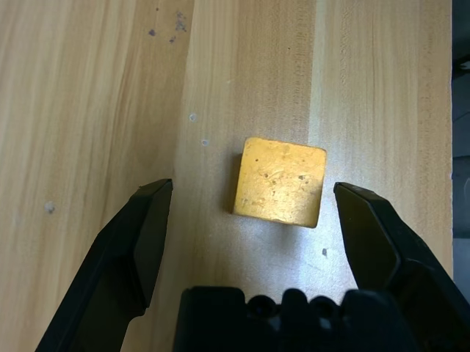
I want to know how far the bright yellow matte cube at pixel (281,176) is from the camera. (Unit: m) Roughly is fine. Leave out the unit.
0.13
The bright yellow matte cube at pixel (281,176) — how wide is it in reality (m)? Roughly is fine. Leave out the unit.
0.04
